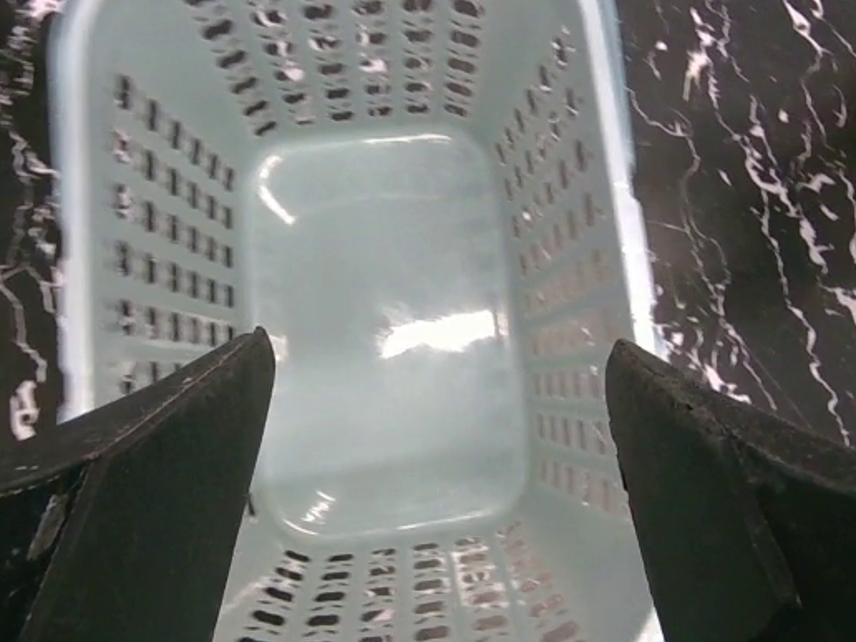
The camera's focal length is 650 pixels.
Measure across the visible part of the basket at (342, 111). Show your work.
Actual size ≈ 19.4 cm
Edge pixels: (67, 285), (646, 261)
Apparent size = √((646 - 67)² + (285 - 261)²) = 579 px
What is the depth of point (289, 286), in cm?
38.4
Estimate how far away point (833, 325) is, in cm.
39.3
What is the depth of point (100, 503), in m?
0.076
